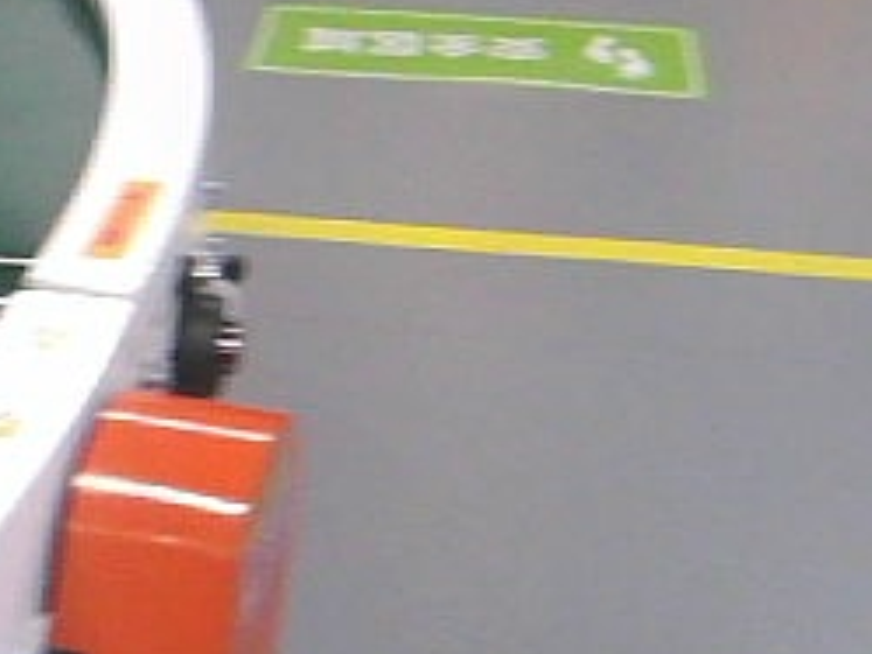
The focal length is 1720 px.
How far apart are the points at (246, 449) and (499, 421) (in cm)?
135.6
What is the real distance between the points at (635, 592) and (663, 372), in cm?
38.7
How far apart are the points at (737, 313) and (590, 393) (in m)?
0.28
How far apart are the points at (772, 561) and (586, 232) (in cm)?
63.2
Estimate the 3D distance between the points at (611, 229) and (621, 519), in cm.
58.5
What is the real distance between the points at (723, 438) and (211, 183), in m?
1.24
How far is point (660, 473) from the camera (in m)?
1.99
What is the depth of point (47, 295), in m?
0.95
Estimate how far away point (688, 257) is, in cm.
238.1
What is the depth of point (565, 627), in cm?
177.1
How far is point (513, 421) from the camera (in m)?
2.08
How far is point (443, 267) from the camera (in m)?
2.46
